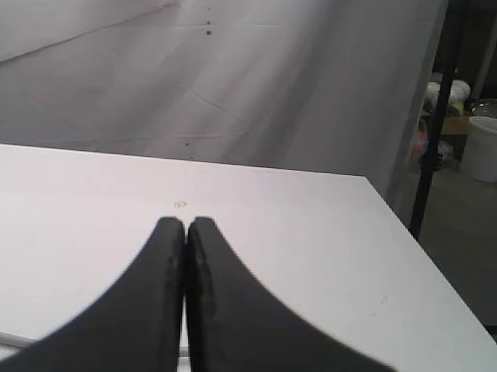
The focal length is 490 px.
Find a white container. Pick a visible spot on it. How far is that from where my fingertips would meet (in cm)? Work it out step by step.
Where the fingertips would meet: pixel (185, 277), depth ≈ 12.0 cm
White container: pixel (482, 146), depth ≈ 245.6 cm
Ahead = object depth - fingertip depth = 245.6 - 12.0 = 233.6 cm
Right of the fingertips ≈ 151.0 cm
Down from the fingertips ≈ -0.1 cm
Total distance = sqrt(ahead^2 + right^2 + down^2) = sqrt(233.6^2 + 151.0^2 + (-0.1)^2) = 278.2 cm
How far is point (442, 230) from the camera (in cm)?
203.2
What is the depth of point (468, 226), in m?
2.087
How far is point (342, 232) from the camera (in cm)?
57.0
